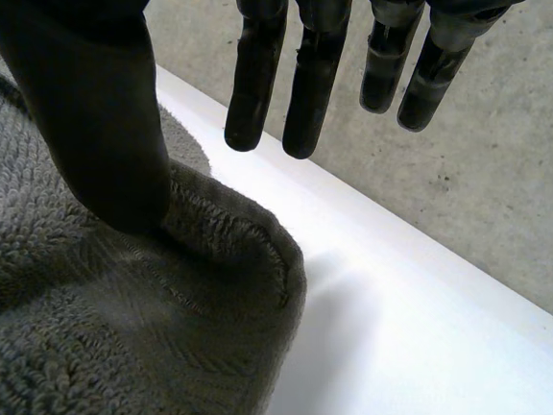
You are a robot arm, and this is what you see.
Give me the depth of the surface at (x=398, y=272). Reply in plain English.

In camera coordinates, the surface at (x=398, y=272) has a depth of 14.9 inches.

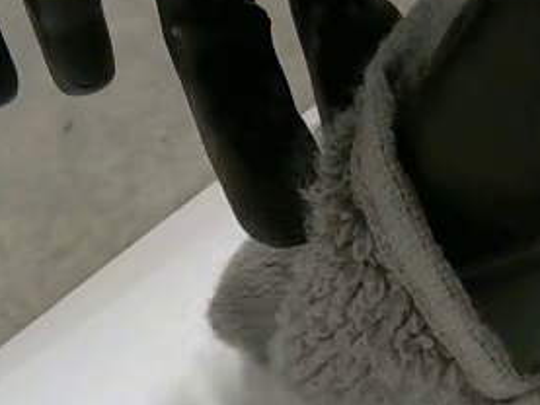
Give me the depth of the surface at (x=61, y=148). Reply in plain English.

In camera coordinates, the surface at (x=61, y=148) has a depth of 23.7 inches.

